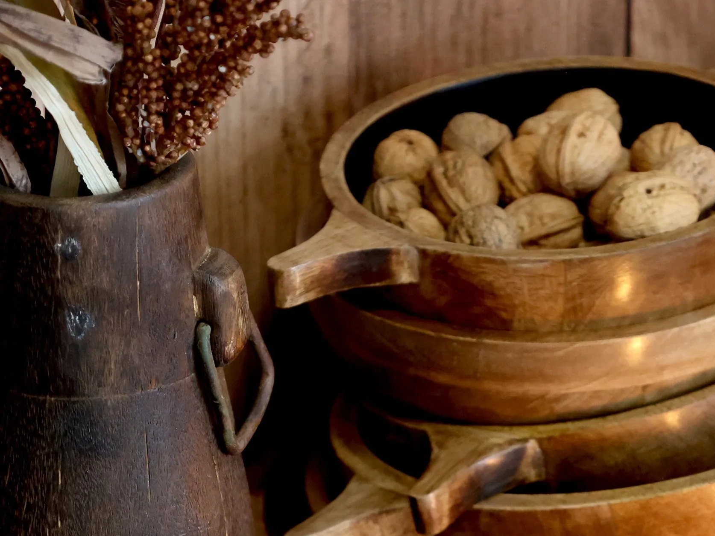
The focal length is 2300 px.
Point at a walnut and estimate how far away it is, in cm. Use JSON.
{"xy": [651, 206], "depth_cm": 97.6}
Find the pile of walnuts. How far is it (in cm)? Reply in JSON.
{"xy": [545, 177], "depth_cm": 103.6}
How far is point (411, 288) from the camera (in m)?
0.96
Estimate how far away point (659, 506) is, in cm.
92.4
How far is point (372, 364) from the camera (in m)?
0.98
